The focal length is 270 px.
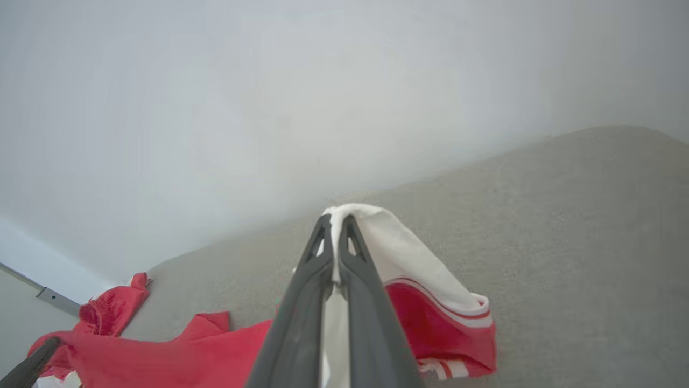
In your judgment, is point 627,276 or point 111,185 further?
point 111,185

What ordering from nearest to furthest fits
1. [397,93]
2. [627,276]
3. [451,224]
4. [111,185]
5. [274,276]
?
[627,276] < [451,224] < [274,276] < [397,93] < [111,185]

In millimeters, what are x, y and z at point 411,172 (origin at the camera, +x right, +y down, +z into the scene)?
(152, -44, 591)

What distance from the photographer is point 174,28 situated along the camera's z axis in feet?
1.48

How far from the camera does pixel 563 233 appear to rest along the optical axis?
285 millimetres

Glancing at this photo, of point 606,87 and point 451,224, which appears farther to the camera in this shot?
point 606,87

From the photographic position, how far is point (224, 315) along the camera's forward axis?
0.38 meters

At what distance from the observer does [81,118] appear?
1.895 feet

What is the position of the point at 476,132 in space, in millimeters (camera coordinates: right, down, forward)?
(264, -119, 523)

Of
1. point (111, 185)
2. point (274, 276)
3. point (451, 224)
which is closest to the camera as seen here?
point (451, 224)

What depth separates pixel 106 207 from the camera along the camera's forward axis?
75.2 centimetres

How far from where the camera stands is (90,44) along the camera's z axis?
0.48 m

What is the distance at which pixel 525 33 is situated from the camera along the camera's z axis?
1.358 ft

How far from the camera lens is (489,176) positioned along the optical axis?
1.334ft

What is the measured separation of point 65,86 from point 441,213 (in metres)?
0.80

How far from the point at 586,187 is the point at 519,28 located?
0.27 m

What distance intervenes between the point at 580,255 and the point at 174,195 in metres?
0.82

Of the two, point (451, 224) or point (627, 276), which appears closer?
point (627, 276)

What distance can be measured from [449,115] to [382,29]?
0.20 metres

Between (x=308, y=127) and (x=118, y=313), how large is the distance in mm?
529

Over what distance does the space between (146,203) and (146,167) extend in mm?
133

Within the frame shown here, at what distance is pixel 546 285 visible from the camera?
0.25 metres

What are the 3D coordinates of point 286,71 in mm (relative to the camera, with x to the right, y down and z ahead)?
(-105, -220, 482)
